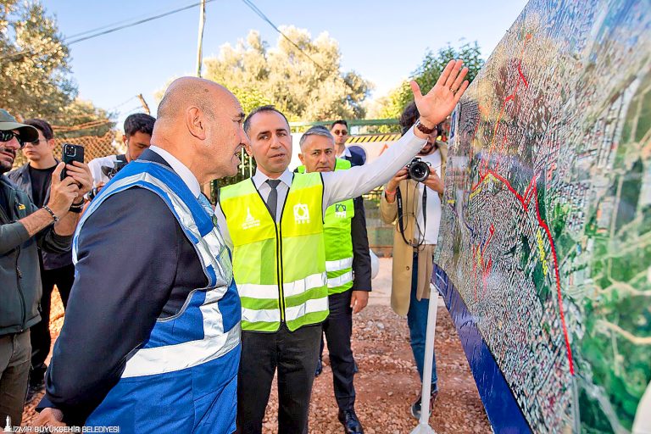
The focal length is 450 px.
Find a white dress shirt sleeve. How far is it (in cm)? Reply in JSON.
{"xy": [370, 171], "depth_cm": 176.5}
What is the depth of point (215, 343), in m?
1.236
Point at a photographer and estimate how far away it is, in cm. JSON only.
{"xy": [415, 237], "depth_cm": 244.6}
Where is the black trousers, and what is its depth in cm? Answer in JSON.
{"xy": [44, 323], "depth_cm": 280.4}
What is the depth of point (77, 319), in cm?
102.5
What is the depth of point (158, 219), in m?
1.081
